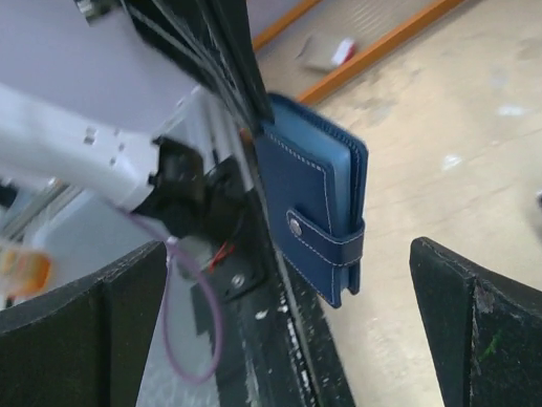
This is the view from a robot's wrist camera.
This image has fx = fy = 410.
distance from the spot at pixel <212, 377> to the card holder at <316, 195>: 351 millimetres
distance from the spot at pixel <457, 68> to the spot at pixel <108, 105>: 544 millimetres
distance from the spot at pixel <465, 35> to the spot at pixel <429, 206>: 198 millimetres
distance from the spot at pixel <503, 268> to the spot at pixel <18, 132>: 411 millimetres
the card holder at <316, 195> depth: 185 millimetres
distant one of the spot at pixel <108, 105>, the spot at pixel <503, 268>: The spot at pixel <108, 105>
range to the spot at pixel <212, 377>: 462 millimetres
